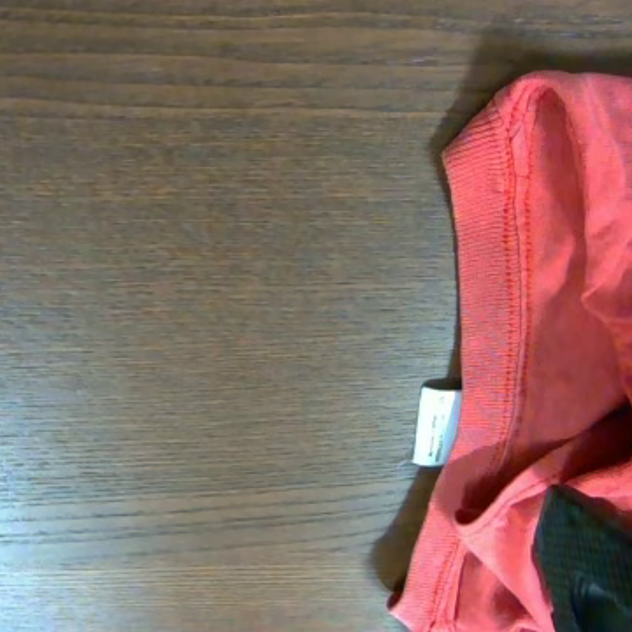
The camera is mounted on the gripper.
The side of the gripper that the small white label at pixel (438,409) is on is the right.
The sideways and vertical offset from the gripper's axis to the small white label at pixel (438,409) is 62 mm to the right and 48 mm down.
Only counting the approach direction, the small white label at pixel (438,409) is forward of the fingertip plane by 100 mm.
